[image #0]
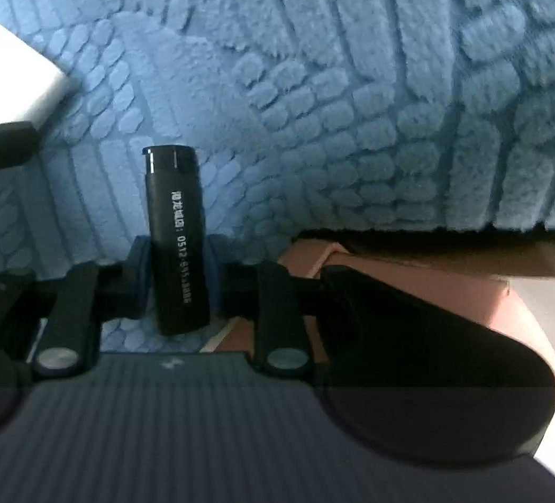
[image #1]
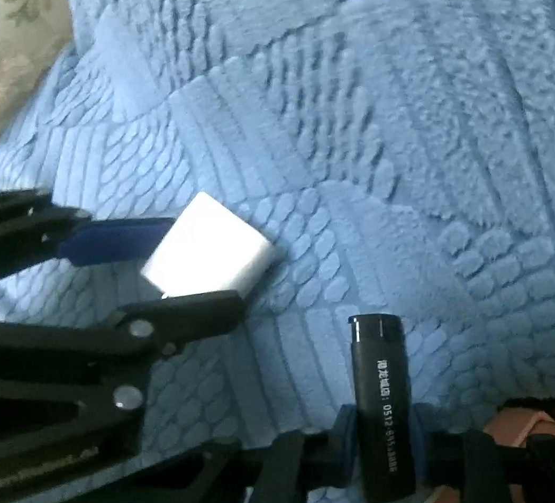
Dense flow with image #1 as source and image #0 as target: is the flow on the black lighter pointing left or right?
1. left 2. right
1

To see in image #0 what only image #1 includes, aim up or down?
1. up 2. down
1

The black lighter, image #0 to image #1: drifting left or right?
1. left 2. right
2

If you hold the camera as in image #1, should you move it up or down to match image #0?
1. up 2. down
2

